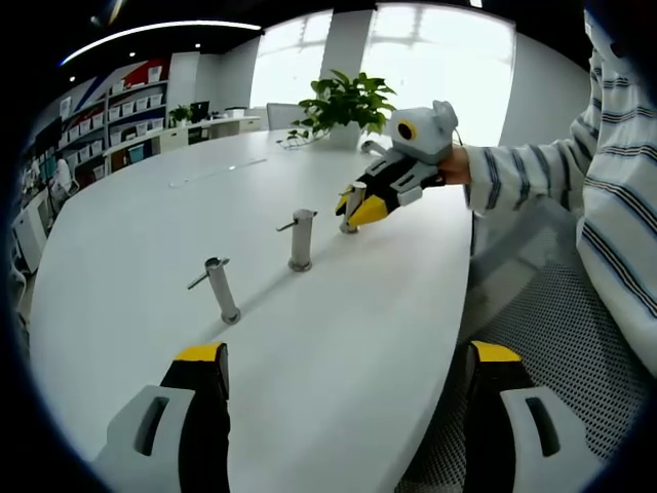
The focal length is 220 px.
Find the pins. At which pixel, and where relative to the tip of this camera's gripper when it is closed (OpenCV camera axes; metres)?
(301,238), offset (-0.045, -0.071, 0.095)

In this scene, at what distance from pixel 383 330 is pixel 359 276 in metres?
0.072

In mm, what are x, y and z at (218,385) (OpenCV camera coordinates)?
(-51, 55, 65)

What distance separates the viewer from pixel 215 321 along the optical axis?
6.42 inches

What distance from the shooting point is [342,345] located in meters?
0.171

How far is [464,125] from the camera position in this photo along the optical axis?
1.792 metres

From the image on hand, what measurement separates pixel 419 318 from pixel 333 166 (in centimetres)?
50.2

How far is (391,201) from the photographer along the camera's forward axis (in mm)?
248

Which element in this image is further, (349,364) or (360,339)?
(360,339)

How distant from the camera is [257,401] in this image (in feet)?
0.391

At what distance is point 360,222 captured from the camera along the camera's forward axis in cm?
25.4

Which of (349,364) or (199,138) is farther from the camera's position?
(199,138)

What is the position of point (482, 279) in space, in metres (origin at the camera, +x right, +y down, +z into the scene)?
(0.214, 0.043, 0.282)

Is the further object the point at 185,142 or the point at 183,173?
the point at 185,142

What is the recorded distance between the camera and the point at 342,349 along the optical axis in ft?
0.550

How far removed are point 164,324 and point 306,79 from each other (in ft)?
11.766

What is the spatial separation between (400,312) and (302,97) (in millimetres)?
3544

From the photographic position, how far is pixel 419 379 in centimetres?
15.1
